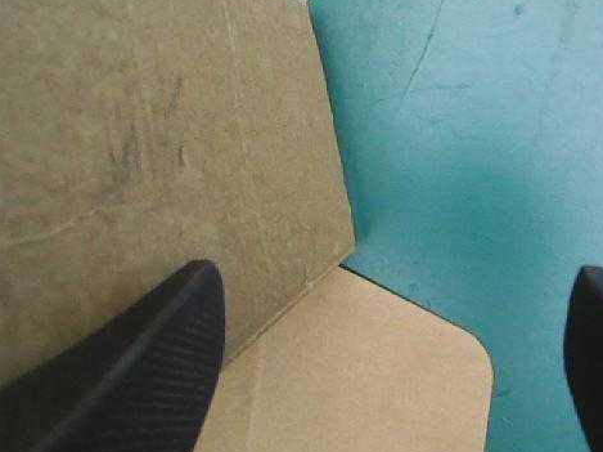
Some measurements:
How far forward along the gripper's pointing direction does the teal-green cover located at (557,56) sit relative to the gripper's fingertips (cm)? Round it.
15 centimeters
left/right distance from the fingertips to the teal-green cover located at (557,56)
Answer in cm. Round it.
7 centimeters to the right
